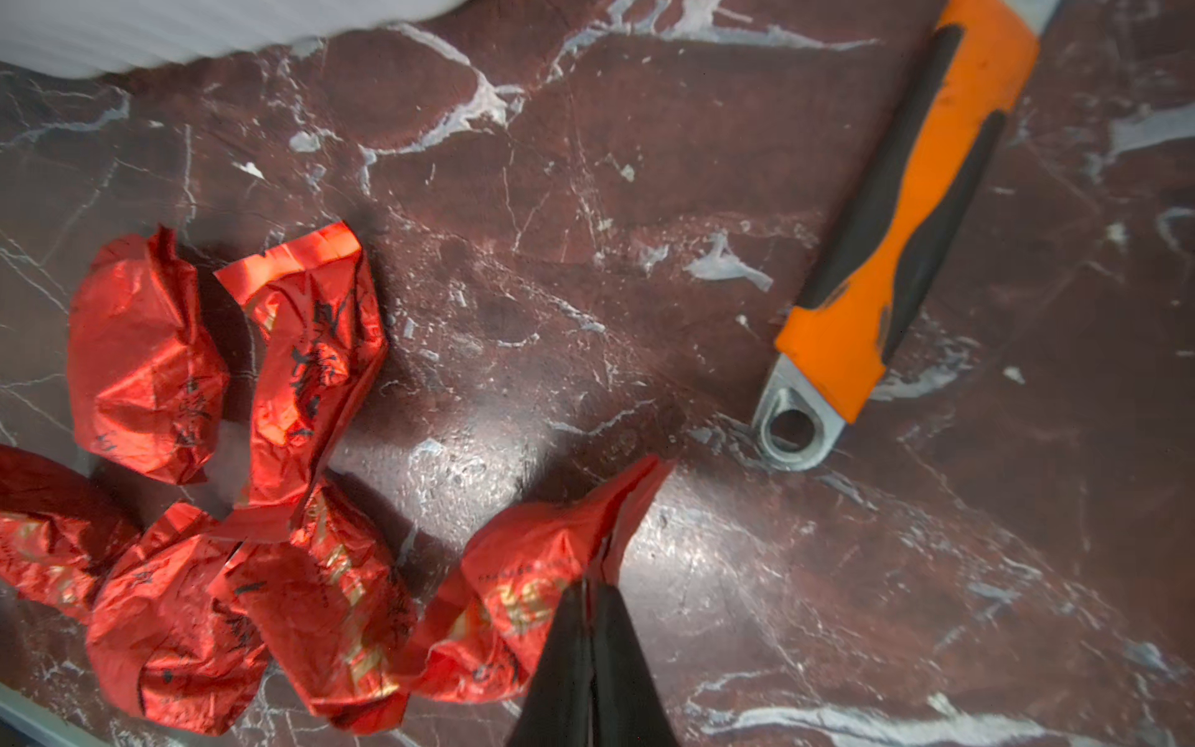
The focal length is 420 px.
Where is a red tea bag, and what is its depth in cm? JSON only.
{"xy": [147, 371], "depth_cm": 14.8}
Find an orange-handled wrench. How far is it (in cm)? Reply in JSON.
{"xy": [865, 289], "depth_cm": 11.1}
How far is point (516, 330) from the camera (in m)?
0.15
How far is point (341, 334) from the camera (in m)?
0.14
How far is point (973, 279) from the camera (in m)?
0.12
